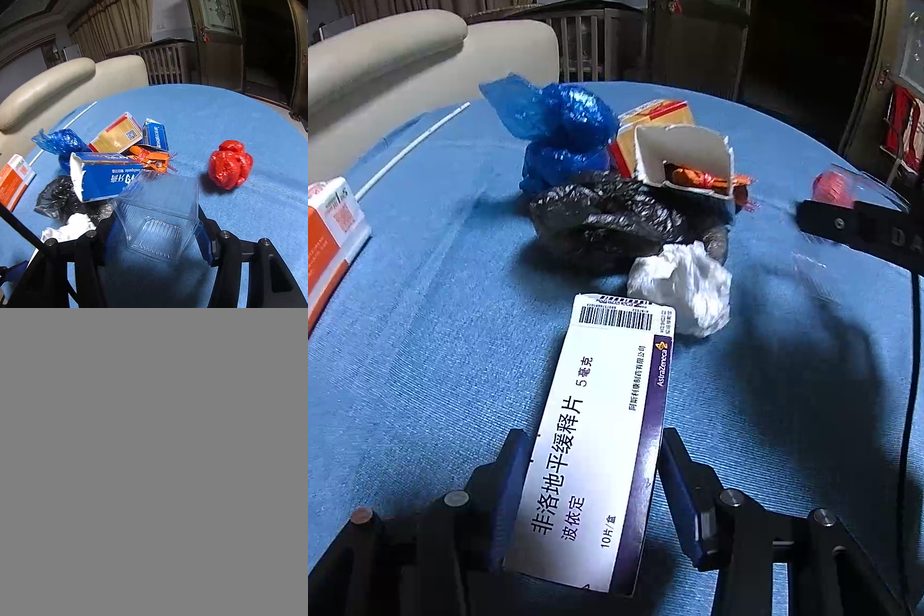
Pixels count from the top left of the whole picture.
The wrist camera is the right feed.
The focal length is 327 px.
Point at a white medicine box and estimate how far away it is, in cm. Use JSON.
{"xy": [596, 441], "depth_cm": 11.1}
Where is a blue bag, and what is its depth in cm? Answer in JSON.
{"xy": [559, 132], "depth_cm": 17.2}
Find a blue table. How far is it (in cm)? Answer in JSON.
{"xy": [404, 361], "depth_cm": 17.0}
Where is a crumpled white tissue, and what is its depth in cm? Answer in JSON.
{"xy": [681, 286], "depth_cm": 14.3}
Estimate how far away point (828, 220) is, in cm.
11.9
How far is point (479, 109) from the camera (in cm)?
42.1
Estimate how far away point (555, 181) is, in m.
0.20
